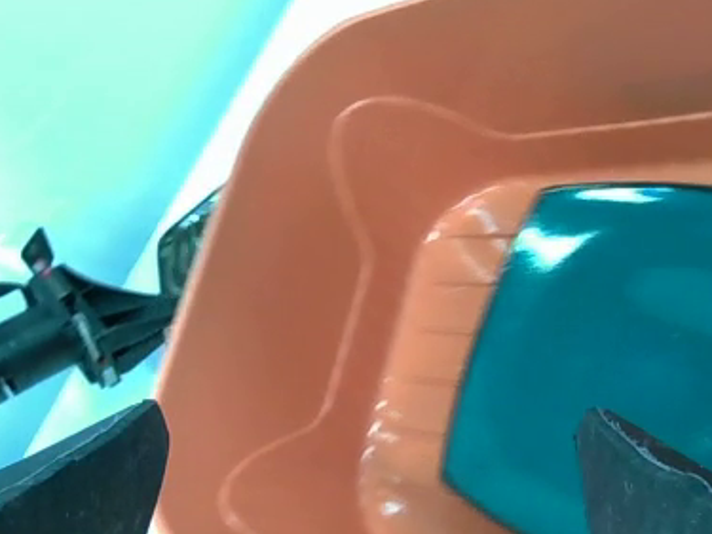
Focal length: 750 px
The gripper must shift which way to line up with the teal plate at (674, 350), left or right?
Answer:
Right
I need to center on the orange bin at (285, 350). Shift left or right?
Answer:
Left
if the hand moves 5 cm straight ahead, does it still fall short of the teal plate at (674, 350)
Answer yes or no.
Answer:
Yes
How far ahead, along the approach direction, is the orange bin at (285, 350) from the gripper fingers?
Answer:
Around 17.1 cm
